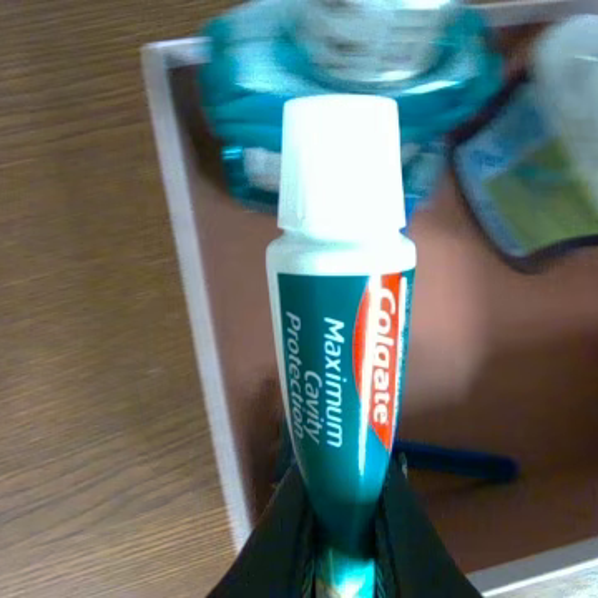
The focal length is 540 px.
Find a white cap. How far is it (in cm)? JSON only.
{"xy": [339, 185], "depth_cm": 7.1}
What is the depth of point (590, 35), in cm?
17.9
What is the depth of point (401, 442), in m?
0.260
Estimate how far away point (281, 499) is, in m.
0.078
